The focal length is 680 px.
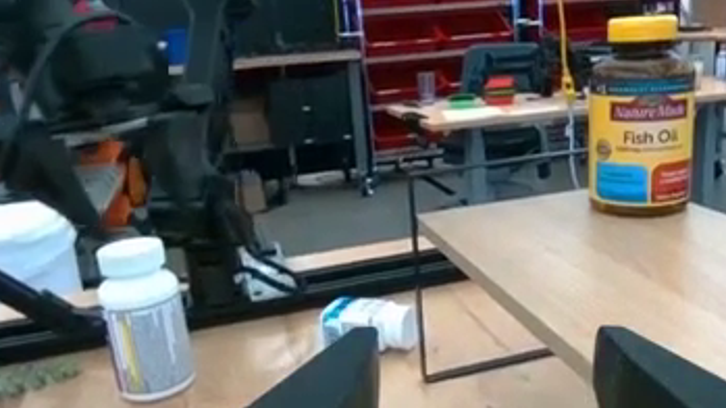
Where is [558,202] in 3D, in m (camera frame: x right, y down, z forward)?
(0.157, 0.000, 0.529)

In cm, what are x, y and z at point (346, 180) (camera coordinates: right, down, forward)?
(-10.4, -16.1, 478.0)

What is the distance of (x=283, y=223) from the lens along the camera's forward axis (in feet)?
12.946

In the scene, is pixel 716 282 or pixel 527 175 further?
pixel 527 175

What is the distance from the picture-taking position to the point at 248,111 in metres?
4.602

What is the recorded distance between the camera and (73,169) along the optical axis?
1.565 ft

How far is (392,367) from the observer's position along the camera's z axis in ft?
1.933

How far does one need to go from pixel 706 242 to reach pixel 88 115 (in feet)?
1.417

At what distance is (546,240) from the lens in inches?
17.47

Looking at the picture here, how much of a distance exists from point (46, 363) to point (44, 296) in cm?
6.6

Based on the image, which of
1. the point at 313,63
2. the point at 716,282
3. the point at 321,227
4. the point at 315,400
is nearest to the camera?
the point at 315,400

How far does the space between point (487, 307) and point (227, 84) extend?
1.165 feet

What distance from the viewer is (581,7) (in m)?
4.539

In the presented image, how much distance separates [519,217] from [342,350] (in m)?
0.419

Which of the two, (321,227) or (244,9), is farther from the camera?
(321,227)

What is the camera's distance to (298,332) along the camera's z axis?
68.3 cm

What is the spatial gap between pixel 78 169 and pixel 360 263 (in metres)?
0.378

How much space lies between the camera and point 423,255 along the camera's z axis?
2.648ft

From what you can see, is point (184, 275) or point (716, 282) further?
point (184, 275)

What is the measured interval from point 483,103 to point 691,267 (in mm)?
2547

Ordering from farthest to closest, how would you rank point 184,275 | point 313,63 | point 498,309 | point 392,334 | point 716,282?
point 313,63 > point 184,275 > point 498,309 > point 392,334 > point 716,282

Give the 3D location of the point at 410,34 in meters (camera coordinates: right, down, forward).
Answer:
(0.332, -1.130, 4.563)

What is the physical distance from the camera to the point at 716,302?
0.324m
